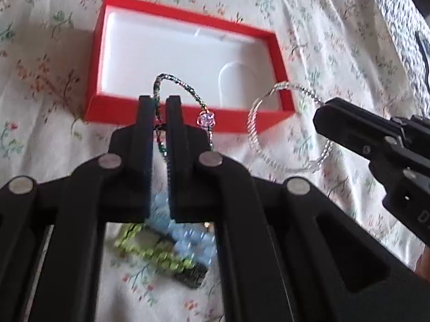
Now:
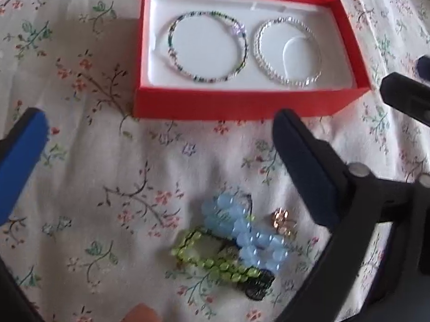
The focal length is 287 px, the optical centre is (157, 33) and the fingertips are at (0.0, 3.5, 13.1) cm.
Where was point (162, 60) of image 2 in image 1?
[114, 72]
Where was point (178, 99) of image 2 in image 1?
[126, 108]
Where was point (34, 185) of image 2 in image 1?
out of view
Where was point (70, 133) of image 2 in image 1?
[27, 129]
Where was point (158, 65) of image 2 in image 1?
[110, 76]
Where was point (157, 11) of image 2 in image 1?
[113, 27]
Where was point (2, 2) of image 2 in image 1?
out of view
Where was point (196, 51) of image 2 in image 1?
[143, 66]
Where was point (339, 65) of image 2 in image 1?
[269, 90]
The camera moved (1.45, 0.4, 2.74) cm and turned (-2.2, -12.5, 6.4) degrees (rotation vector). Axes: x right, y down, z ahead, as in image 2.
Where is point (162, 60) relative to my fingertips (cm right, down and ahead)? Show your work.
In image 1: (114, 72)
Lens distortion: small
With the camera's turn undone = (114, 72) rotated by (2.2, 12.5, -6.4) degrees = (181, 62)
Parallax in x = 181 − 162 = 19 px
Pixels from centre = 181 − 157 = 24 px
Depth = (focal length × move right − pixels from centre × move ahead) / parallax = (287 × 1.45 − 24 × 2.74) / 19 = (416.15 − 65.76) / 19 = 350.39 / 19 = 18.4 cm
Right of the camera = (x − centre x) × depth / focal length = (162 − 157) × 18.4 / 287 = 0.3 cm
Down from the camera = (y − centre y) × depth / focal length = (60 − 33) × 18.4 / 287 = 1.7 cm
From the fingertips = (right, down, depth) − fingertips = (0.3, 1.7, 18.4) − (0.0, 3.5, 13.1) = (0.3, -1.8, 5.3) cm
Between the fingers? no
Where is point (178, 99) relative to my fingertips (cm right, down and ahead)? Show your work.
In image 1: (126, 108)
Lens distortion: too large to triangulate
Depth ≈ 17.0 cm
Right of the camera = (x − centre x) × depth / focal length = (178 − 157) × 17.0 / 287 = 1.2 cm
Down from the camera = (y − centre y) × depth / focal length = (99 − 33) × 17.0 / 287 = 3.9 cm
From the fingertips = (right, down, depth) − fingertips = (1.2, 3.9, 17.0) − (0.0, 3.5, 13.1) = (1.2, 0.4, 3.9) cm
Between the fingers? no
